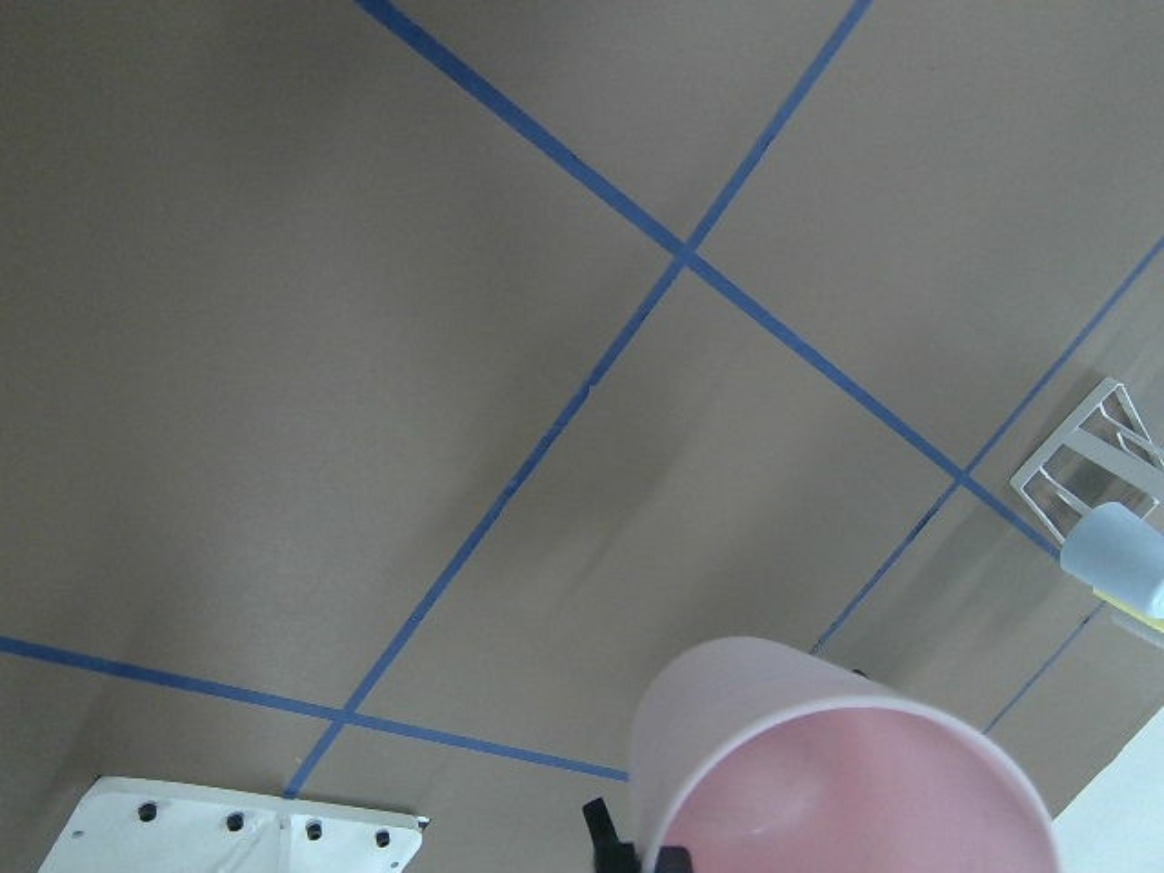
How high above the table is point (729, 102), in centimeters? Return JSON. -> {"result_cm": 0.0}
